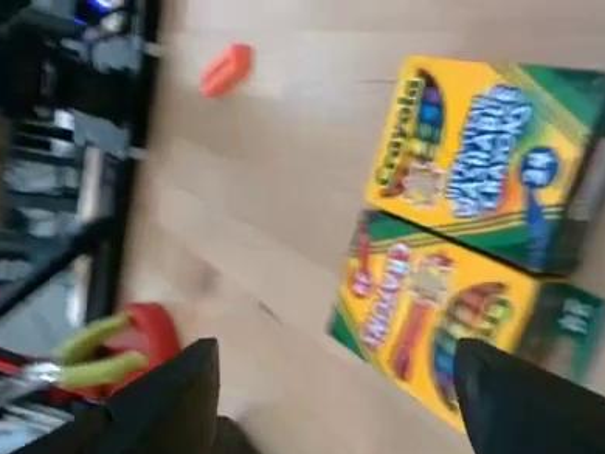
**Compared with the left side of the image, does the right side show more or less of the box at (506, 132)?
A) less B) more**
B

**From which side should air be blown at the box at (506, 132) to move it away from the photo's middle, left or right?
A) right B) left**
B

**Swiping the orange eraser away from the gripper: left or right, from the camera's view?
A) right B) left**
B

